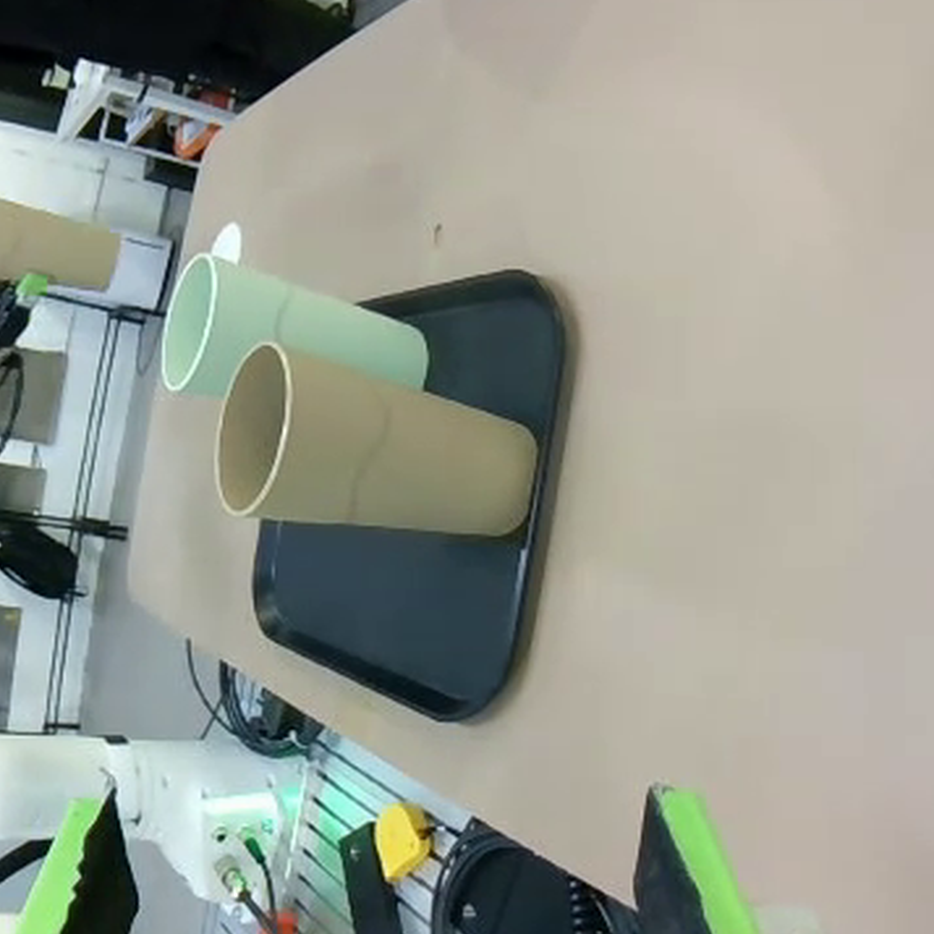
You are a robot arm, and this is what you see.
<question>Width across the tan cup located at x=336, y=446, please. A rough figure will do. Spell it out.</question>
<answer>seven centimetres</answer>
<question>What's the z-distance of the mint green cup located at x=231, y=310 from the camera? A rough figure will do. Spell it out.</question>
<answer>fifty-three centimetres</answer>
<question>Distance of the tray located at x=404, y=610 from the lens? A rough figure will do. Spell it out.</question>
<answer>sixty-one centimetres</answer>
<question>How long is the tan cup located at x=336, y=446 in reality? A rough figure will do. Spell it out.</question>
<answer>seventeen centimetres</answer>
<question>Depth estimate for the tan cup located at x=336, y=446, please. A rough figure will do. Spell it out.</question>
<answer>forty-three centimetres</answer>
